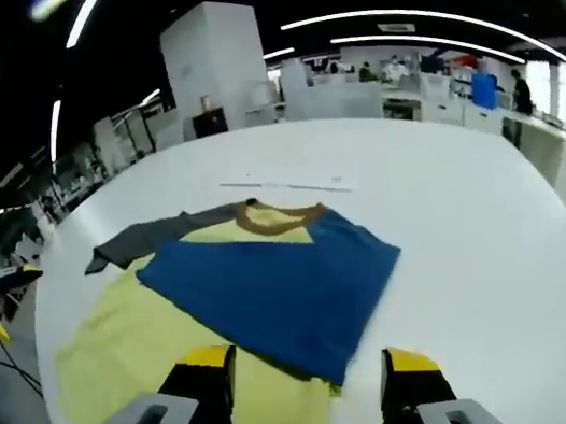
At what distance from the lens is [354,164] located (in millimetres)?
431

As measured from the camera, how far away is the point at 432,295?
0.158 m

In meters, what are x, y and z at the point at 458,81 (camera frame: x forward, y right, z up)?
(3.319, 3.708, 3.124)

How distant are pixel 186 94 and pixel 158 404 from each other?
11.050ft

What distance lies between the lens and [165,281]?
0.250 m

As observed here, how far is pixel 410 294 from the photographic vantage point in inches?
6.54

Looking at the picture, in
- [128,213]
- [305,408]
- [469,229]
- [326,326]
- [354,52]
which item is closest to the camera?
[305,408]

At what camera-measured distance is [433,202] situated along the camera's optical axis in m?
0.271

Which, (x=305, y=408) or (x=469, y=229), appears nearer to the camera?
(x=305, y=408)

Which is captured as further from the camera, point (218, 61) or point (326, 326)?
point (218, 61)

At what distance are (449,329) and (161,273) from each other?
321 mm

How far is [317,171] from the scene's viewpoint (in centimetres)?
42.8

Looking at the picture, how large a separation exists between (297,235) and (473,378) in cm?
23.1

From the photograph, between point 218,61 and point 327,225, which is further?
point 218,61

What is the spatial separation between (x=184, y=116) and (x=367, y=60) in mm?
4796

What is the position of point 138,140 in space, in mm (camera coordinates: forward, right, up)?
(4375, -3365, 1771)

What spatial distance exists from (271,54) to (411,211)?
242.54 inches

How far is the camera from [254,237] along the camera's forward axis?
28.4 centimetres

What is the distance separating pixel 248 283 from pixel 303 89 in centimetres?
98.5

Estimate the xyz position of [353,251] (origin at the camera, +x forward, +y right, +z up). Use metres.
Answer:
(0.221, 0.071, -0.039)

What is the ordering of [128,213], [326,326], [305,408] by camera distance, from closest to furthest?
[305,408], [326,326], [128,213]

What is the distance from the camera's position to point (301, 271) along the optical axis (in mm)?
215

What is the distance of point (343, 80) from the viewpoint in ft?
7.075
